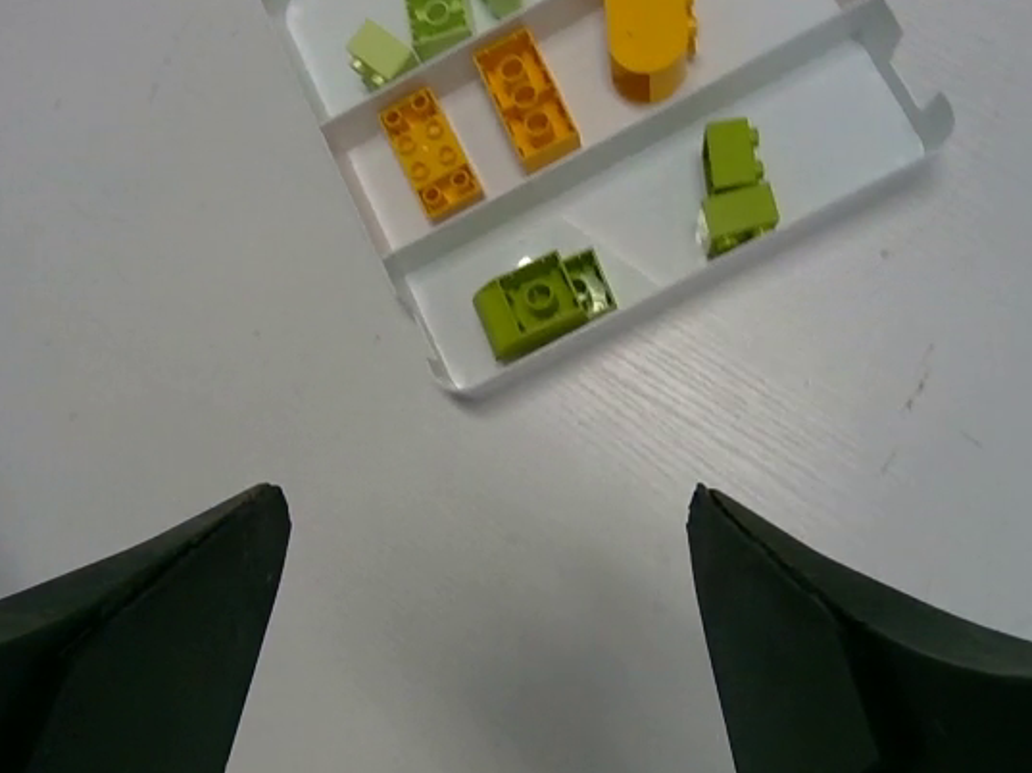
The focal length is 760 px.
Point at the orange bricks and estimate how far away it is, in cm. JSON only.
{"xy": [527, 97], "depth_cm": 38.5}
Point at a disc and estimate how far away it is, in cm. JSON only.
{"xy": [646, 20], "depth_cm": 35.7}
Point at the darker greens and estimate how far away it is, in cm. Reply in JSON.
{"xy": [539, 304], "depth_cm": 35.7}
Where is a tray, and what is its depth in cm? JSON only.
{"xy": [450, 375], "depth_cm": 39.3}
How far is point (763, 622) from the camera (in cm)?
10.6
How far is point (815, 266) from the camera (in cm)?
36.7
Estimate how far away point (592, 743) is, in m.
0.365
